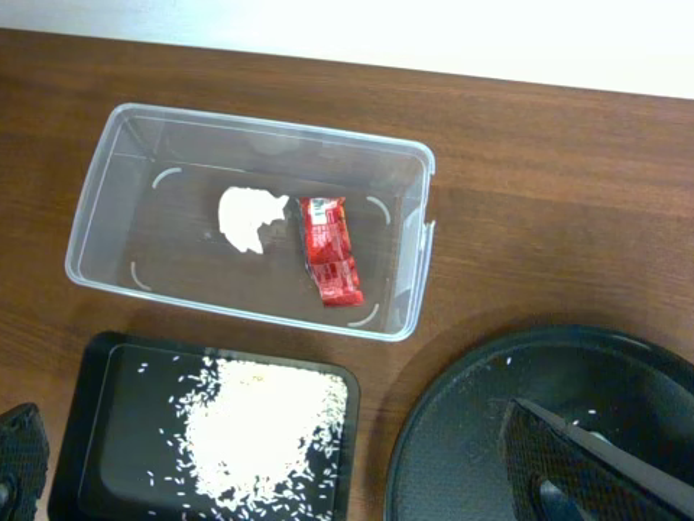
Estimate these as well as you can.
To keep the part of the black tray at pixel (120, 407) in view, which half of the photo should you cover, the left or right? right
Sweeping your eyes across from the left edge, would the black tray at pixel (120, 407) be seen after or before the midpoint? before
